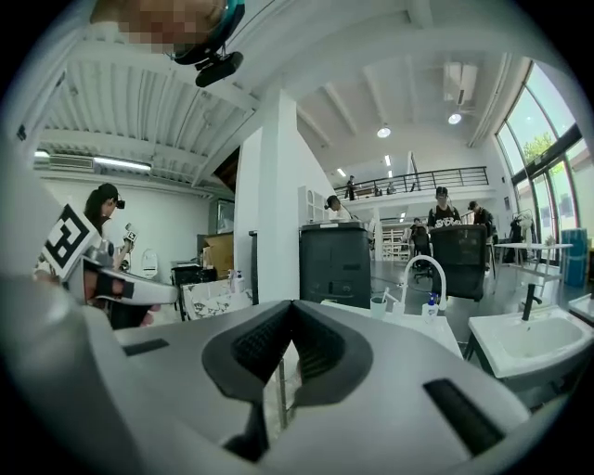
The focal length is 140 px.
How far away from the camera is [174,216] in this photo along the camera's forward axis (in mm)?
2967

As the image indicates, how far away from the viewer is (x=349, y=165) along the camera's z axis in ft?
17.93

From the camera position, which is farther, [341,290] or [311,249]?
[311,249]

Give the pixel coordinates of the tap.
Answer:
(443, 286)

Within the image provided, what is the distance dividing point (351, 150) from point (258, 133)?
15.743ft

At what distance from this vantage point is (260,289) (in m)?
0.99

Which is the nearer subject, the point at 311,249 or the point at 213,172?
the point at 311,249

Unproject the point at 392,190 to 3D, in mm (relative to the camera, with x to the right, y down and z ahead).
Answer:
(3758, -1725, 4768)

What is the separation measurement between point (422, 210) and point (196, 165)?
697.3 centimetres

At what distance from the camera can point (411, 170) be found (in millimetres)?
4313

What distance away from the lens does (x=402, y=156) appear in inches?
170.84

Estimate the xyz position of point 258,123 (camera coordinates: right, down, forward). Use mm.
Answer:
(-469, -1362, 1430)

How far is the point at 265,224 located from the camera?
964 mm

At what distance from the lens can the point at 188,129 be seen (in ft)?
5.07

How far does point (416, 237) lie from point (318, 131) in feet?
16.44

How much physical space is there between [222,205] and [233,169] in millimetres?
856

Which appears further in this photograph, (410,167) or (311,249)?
(410,167)

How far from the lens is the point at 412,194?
4.12m
